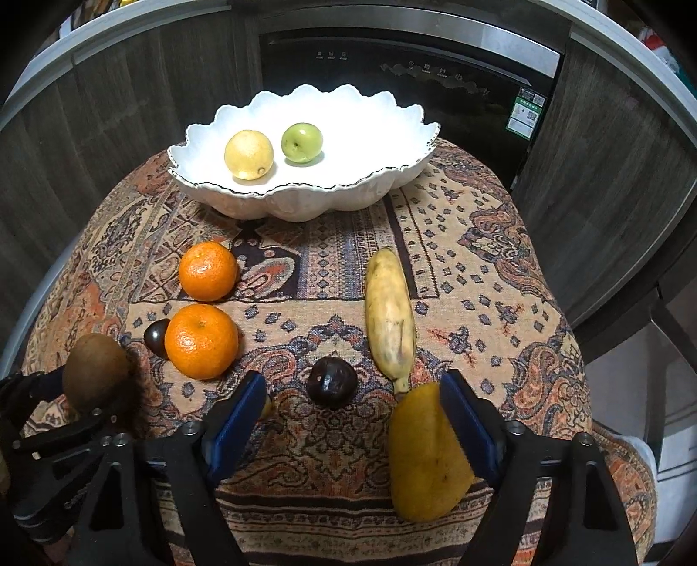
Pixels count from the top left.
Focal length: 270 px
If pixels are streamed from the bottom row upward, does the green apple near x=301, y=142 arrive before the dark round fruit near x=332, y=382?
no

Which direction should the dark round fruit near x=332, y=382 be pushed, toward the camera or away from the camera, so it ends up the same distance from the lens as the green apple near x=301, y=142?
away from the camera

